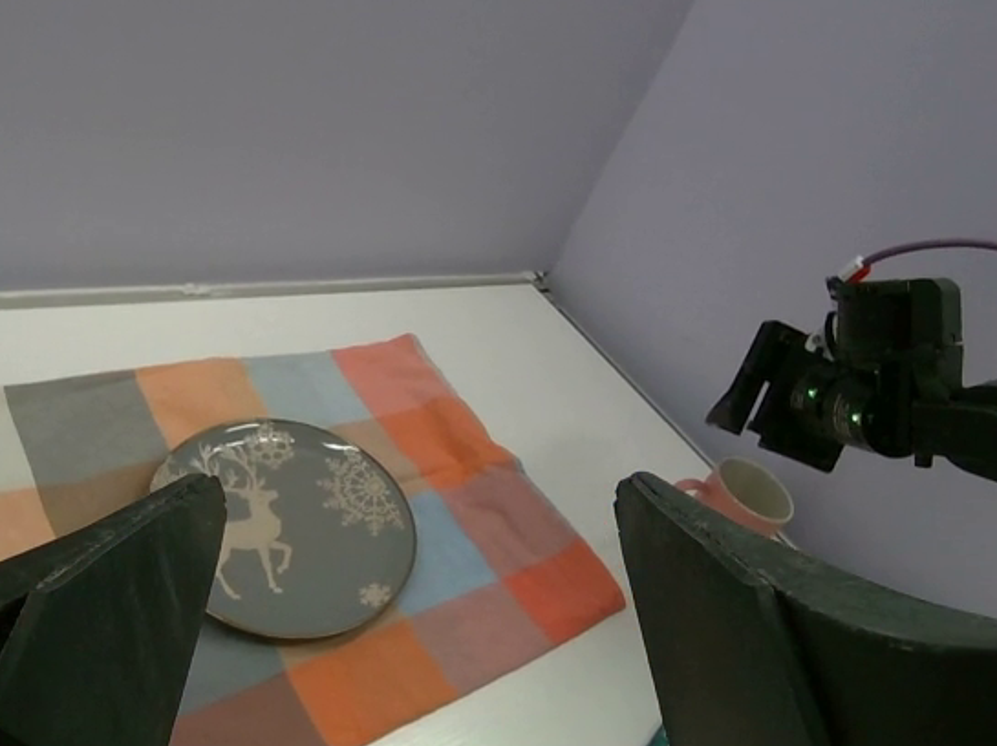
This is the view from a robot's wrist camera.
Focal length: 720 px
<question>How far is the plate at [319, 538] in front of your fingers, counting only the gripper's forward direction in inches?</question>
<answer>7.7</answer>
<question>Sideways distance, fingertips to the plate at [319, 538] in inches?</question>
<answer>left: 3.8</answer>
